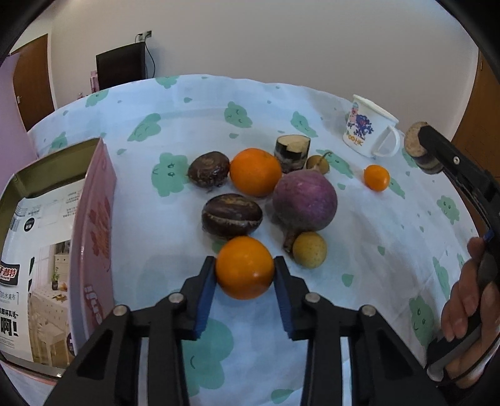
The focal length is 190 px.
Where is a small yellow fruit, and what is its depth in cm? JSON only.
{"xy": [309, 245], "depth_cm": 12.6}
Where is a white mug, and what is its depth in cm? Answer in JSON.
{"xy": [370, 124], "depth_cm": 24.8}
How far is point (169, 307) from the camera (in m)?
0.07
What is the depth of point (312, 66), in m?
0.85
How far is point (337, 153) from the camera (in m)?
0.27
